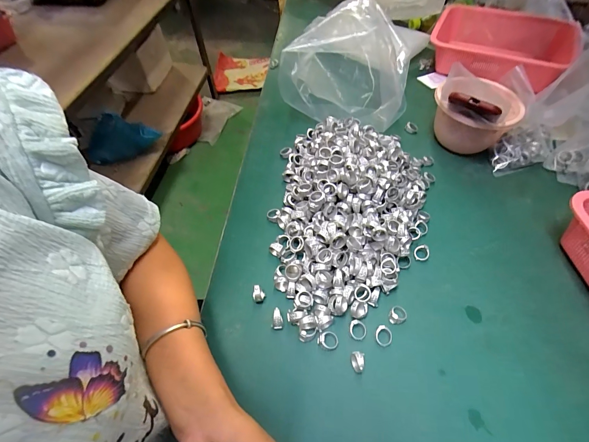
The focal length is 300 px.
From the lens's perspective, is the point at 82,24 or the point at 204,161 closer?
the point at 82,24

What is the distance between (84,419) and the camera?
17.6cm

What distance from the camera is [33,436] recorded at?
0.16 meters

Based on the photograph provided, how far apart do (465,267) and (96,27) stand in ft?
4.94

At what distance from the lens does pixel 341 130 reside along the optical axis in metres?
0.54

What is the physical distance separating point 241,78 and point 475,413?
2.13 m

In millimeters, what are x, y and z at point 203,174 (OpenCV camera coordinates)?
(-443, -228, 1556)

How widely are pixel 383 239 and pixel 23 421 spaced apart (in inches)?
14.12

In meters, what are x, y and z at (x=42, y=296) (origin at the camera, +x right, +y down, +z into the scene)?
(-0.142, 0.043, 0.182)

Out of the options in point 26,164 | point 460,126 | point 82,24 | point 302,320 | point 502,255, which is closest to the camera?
point 26,164

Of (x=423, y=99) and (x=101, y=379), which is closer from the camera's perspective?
(x=101, y=379)

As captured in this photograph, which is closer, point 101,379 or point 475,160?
point 101,379

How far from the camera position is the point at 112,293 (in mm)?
221

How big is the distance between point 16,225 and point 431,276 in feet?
1.39

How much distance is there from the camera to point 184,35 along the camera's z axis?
7.477 feet

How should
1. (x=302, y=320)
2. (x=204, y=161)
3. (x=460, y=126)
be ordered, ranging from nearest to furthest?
1. (x=302, y=320)
2. (x=460, y=126)
3. (x=204, y=161)

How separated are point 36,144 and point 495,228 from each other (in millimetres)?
554

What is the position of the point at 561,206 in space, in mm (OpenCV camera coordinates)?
(451, -23, 477)

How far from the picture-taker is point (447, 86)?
0.55 meters

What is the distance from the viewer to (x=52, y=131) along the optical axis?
21.7 cm

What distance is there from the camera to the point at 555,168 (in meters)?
0.53

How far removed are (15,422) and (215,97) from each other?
1997 millimetres

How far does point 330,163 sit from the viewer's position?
18.01 inches
